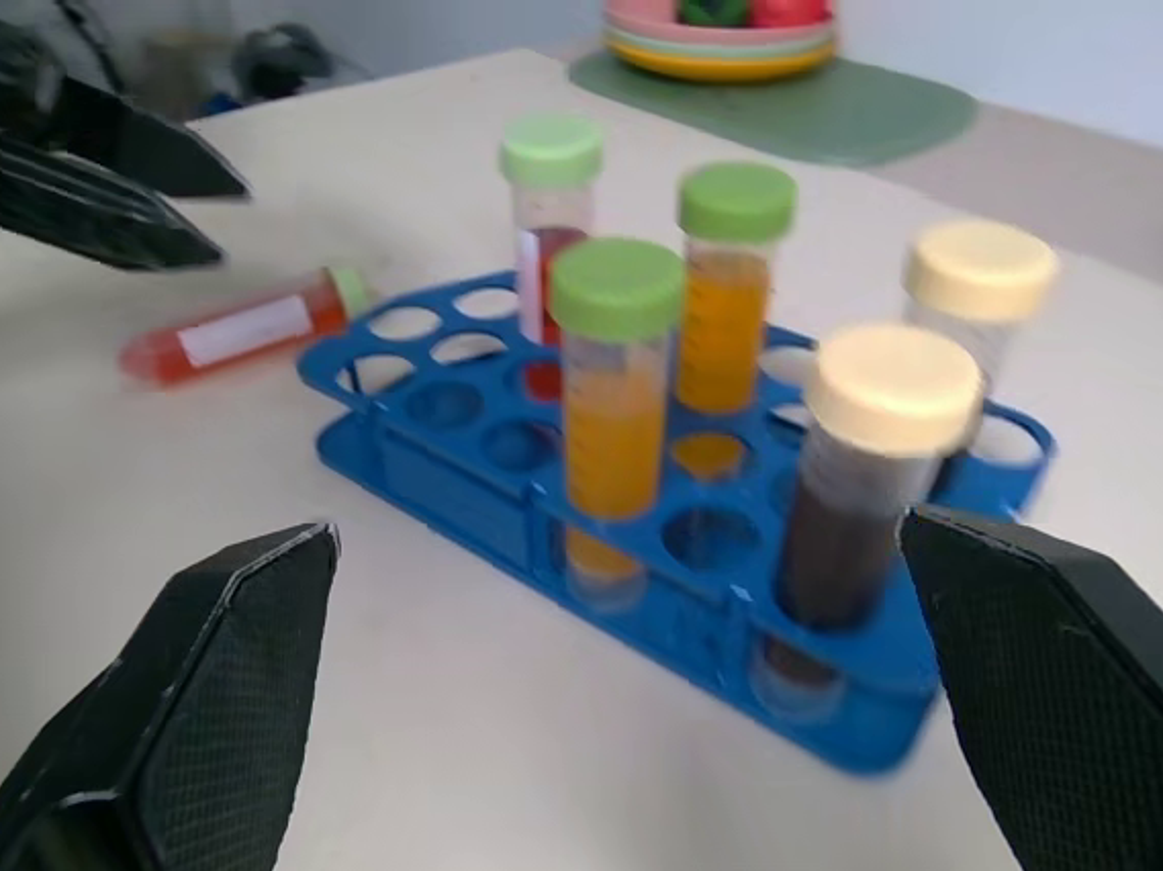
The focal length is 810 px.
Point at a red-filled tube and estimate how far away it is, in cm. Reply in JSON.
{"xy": [170, 356], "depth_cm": 35.1}
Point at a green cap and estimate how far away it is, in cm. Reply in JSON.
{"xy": [614, 287], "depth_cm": 19.3}
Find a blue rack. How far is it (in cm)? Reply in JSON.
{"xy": [450, 444], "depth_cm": 26.2}
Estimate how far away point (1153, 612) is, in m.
0.068
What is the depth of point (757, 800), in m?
0.215
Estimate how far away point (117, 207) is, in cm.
23.4
